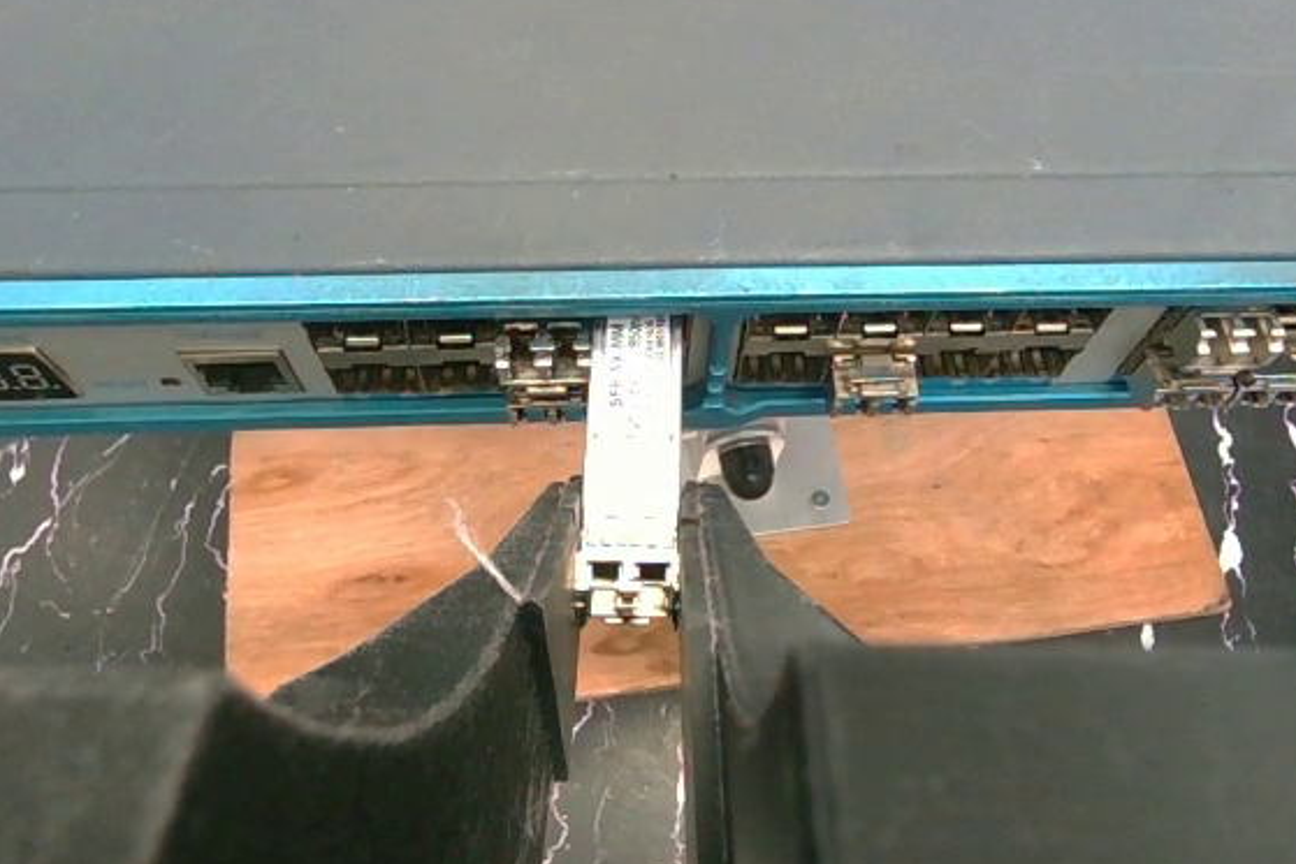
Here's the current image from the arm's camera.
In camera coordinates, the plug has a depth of one hundred thirty-five millimetres.
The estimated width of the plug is thirteen millimetres.
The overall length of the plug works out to forty-three millimetres.
